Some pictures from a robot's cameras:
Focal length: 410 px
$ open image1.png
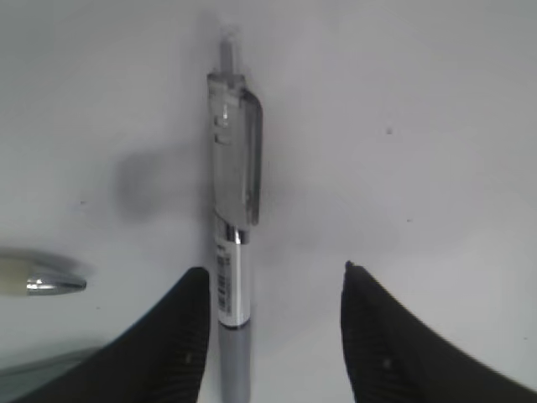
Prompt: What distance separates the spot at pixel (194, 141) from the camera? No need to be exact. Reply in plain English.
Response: The camera is separated from the spot at pixel (194, 141) by 13 cm.

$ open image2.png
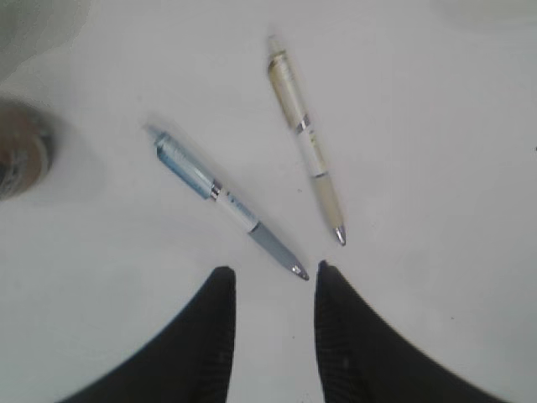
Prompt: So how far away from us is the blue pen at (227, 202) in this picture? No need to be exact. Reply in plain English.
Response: The depth of the blue pen at (227, 202) is 27 cm.

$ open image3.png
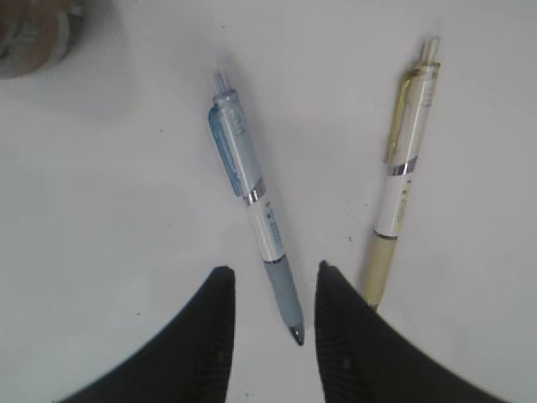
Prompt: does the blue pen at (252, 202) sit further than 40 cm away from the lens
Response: no

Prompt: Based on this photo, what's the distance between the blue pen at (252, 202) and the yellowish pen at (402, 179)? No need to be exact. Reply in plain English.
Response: The distance of the blue pen at (252, 202) from the yellowish pen at (402, 179) is about 7 cm.

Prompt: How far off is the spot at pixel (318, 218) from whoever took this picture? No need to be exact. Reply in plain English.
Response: The spot at pixel (318, 218) has a depth from the camera of 21 cm.

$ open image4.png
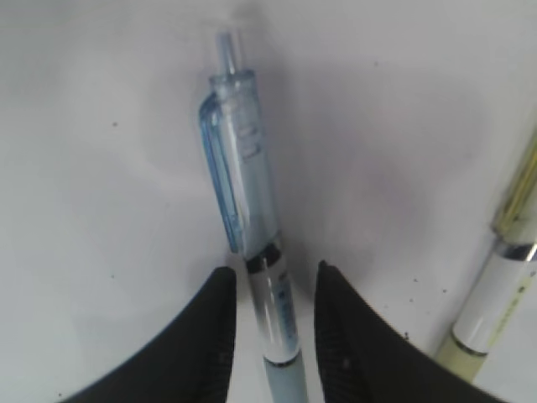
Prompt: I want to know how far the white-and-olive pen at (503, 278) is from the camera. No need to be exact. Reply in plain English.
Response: The estimated depth of the white-and-olive pen at (503, 278) from the camera is 12 cm.

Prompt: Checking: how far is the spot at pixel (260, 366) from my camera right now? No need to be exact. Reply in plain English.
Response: The spot at pixel (260, 366) appears at a camera distance of 14 cm.

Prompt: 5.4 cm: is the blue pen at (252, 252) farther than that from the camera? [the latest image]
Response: yes

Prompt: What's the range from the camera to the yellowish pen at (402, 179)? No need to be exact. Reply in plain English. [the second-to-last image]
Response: The camera is separated from the yellowish pen at (402, 179) by 20 cm.

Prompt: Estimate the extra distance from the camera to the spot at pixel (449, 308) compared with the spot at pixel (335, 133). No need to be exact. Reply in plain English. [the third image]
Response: The front-to-back separation from the spot at pixel (335, 133) back to the spot at pixel (449, 308) is 4 cm.

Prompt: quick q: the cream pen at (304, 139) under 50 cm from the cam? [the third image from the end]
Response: yes

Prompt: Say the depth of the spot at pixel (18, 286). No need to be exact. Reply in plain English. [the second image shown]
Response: From where the picture was taken, the spot at pixel (18, 286) is about 26 cm away.

